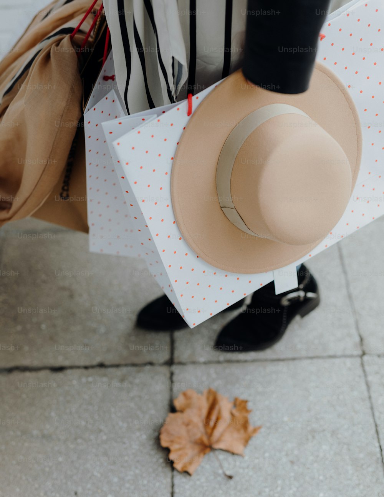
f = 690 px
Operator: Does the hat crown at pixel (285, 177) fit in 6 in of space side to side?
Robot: no
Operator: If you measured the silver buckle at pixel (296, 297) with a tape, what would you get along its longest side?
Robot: Looks like 3.1 in.
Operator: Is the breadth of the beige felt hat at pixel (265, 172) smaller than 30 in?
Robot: yes
